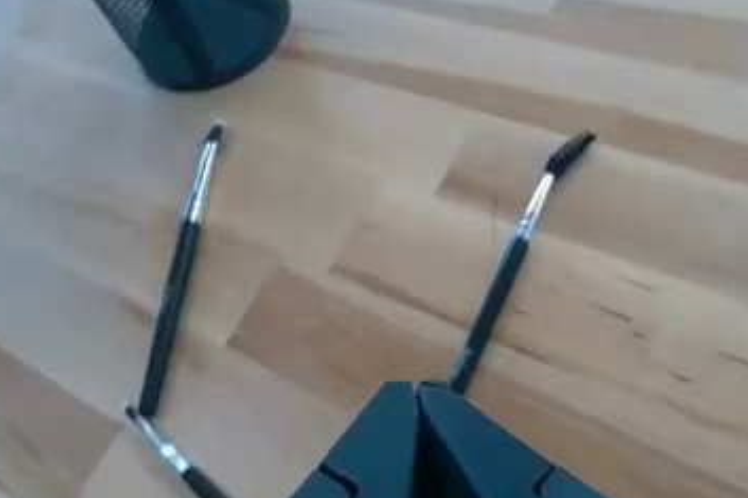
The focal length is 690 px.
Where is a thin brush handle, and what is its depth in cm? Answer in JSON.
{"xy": [187, 242], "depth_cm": 28.7}
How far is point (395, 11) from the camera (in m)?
0.322
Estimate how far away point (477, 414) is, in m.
0.092
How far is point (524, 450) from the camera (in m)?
0.081
